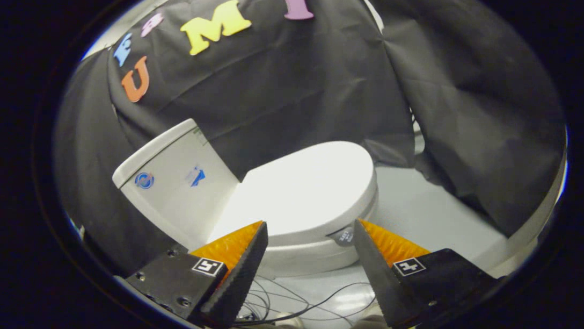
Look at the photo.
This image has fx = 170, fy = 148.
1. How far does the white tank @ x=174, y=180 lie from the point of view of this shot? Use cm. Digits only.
41.7
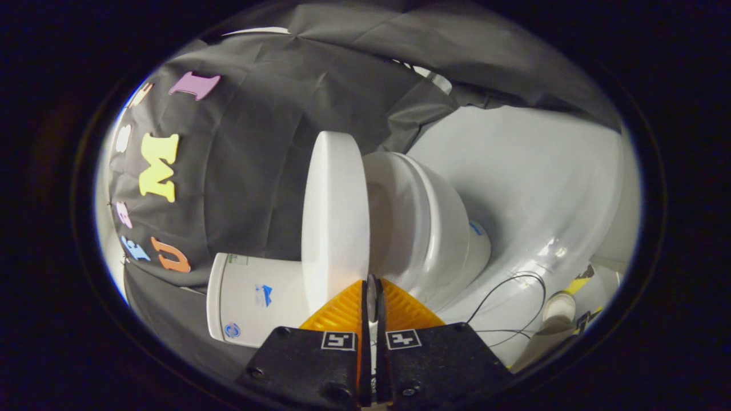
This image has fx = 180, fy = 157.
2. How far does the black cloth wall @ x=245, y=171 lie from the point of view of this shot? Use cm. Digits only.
78.9
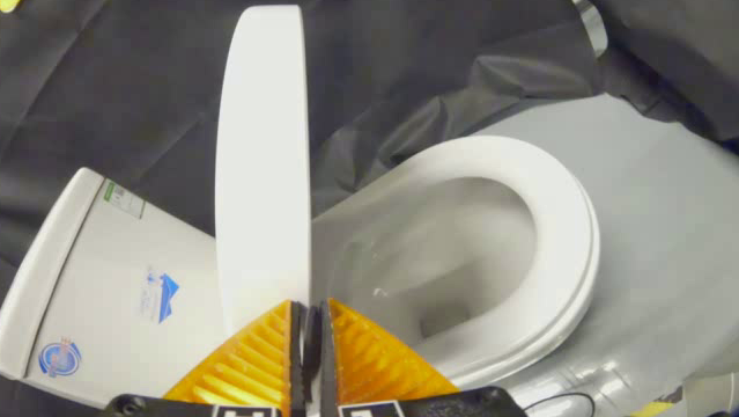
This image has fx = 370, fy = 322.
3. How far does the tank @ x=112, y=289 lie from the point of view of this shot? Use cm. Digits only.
36.7
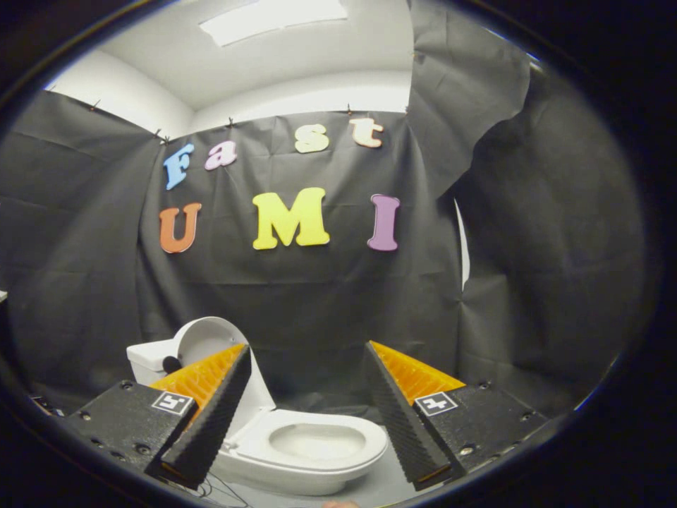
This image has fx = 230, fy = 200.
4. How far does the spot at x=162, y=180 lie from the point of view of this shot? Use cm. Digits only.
123.5
